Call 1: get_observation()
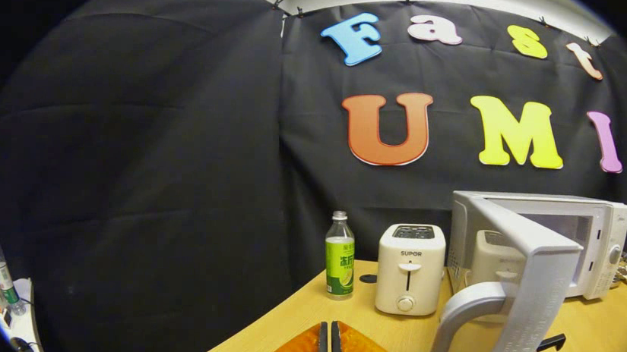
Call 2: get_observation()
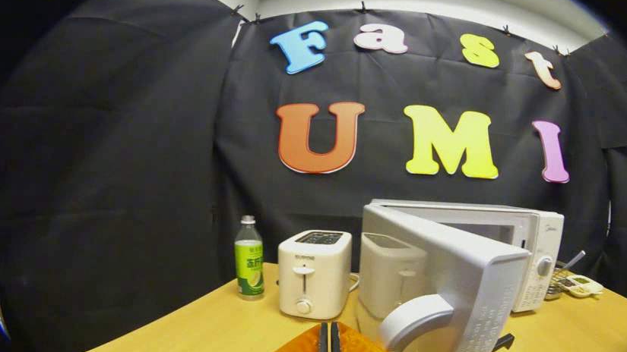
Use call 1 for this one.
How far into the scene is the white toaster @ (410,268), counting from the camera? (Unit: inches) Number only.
13.5
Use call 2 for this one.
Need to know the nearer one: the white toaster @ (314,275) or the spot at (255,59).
white toaster @ (314,275)
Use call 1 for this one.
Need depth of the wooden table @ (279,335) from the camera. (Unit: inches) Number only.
12.0
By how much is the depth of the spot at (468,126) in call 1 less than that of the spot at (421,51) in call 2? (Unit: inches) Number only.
6.3
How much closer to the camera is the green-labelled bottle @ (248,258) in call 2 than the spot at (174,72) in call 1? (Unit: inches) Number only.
4.9
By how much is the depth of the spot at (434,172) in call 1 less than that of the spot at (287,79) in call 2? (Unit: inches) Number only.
8.1
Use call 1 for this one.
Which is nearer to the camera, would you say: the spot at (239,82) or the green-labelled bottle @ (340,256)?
green-labelled bottle @ (340,256)
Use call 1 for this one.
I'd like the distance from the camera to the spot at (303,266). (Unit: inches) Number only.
33.3
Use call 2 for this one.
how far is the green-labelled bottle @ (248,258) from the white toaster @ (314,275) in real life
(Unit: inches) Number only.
6.4
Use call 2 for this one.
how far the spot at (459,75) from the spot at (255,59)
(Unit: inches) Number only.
33.1
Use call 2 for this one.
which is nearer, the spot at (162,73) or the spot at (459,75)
spot at (162,73)
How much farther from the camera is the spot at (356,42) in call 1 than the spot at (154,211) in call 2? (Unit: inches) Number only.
9.2
